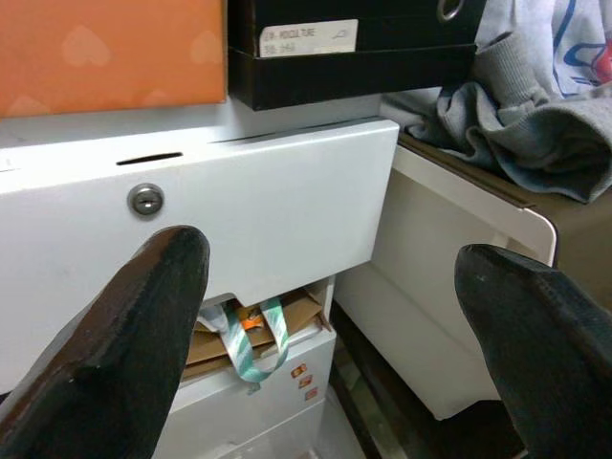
**What is the depth value of the surface at (463, 94)? [centimetres]**
32cm

**Give me the depth of the surface at (47, 35). [centimetres]**
19cm

**What's the depth of the surface at (107, 351) in this frame? [centimetres]**
6cm

**the depth at the surface at (543, 193)? [centimetres]**
27cm

**Find the distance between the surface at (550, 91) and the camera. [centimetres]**
35cm

**Compute the depth of the surface at (147, 299) in camera coordinates. [centimetres]**
7cm

